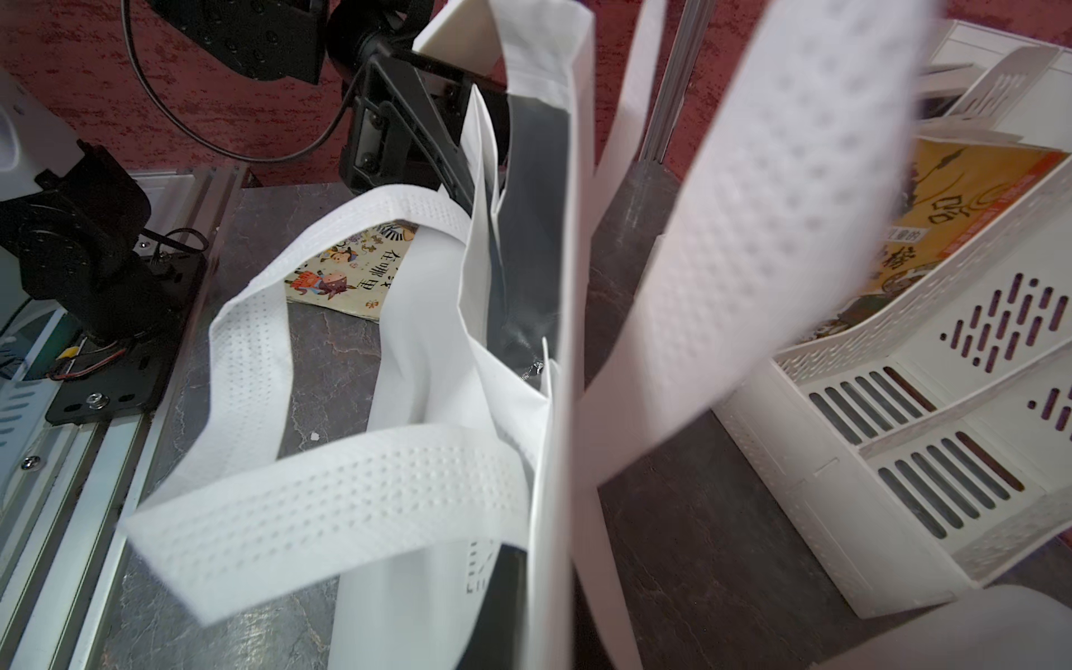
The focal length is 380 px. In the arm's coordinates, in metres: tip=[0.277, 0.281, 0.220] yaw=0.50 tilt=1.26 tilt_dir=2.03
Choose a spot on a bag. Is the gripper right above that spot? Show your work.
Bag: at (489, 498)
Going straight down, the gripper lands at: (531, 542)
Gap right in the picture ≈ -0.013 m
Gap up in the picture ≈ 0.000 m
Picture right, in the arm's axes = (cos(yaw), sin(yaw)) = (cos(0.50), sin(0.50)) = (0.878, 0.479)
Picture up, in the arm's axes = (-sin(yaw), cos(yaw)) = (-0.479, 0.878)
Move = gap right × picture right + gap up × picture up = -0.013 × (0.878, 0.479) + 0.000 × (-0.479, 0.878) = (-0.011, -0.006) m
Goal = tip + move = (0.277, 0.281) + (-0.011, -0.006) = (0.266, 0.275) m
Distance to move = √((-0.011)² + (-0.006)²) = 0.013 m
Lined up (within 0.02 m)? 0.013 < 0.02, so yes
